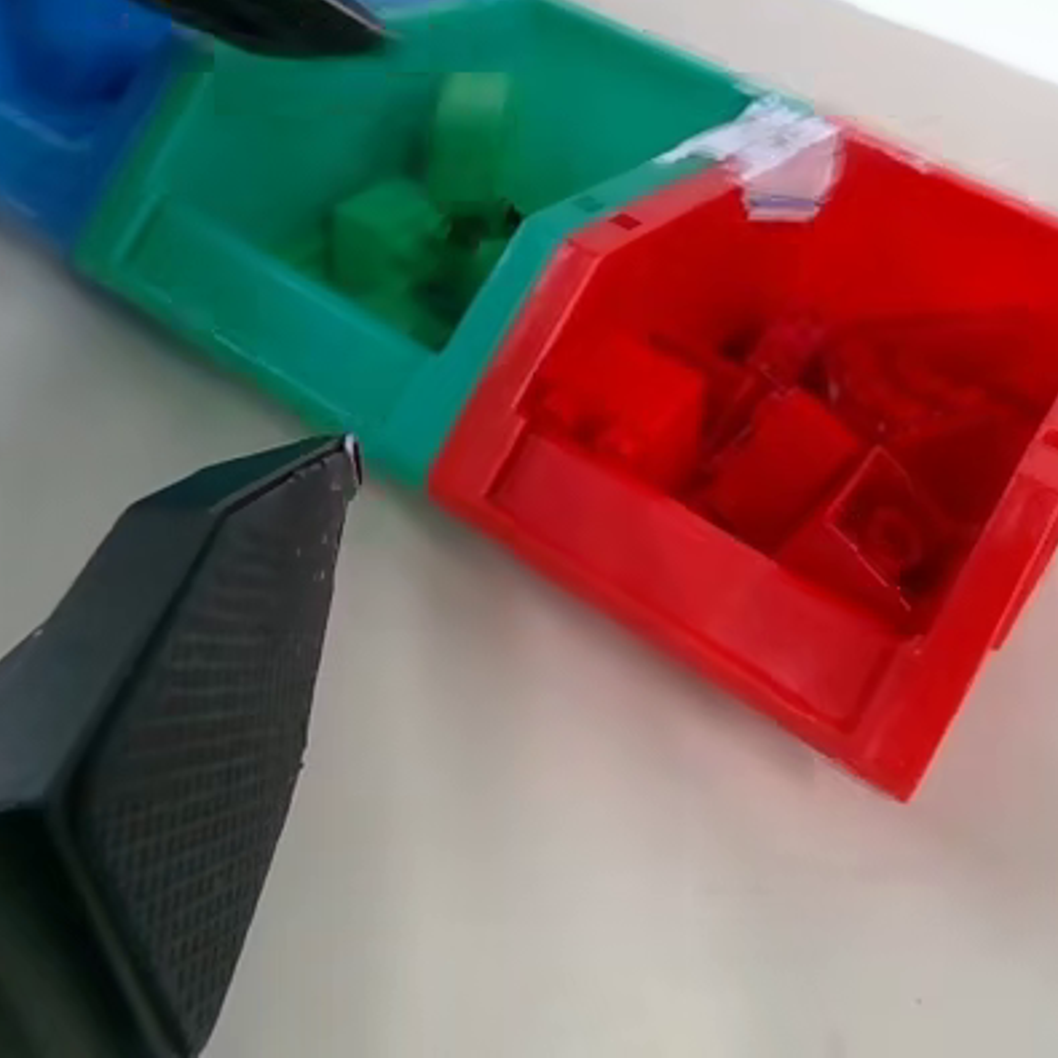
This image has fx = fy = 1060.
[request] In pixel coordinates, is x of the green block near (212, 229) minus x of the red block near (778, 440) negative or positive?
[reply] Negative
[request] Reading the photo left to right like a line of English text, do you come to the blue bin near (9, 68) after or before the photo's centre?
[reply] Before
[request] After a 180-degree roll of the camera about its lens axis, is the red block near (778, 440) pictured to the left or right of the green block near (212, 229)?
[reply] Left
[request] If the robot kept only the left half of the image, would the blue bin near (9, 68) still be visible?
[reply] Yes
